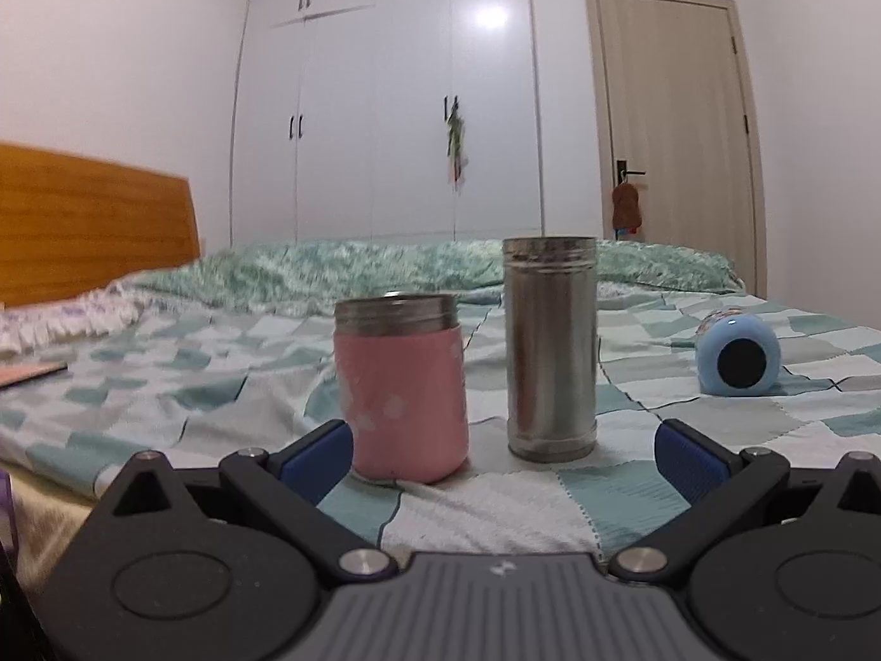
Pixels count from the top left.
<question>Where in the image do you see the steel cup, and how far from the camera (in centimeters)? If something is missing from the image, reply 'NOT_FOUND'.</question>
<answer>(550, 350), 29.7 cm</answer>
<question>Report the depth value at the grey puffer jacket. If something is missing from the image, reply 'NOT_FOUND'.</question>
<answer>NOT_FOUND</answer>
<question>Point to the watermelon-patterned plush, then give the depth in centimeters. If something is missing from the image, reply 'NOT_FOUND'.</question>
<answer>NOT_FOUND</answer>
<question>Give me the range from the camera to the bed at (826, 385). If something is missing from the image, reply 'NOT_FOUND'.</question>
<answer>37.7 cm</answer>
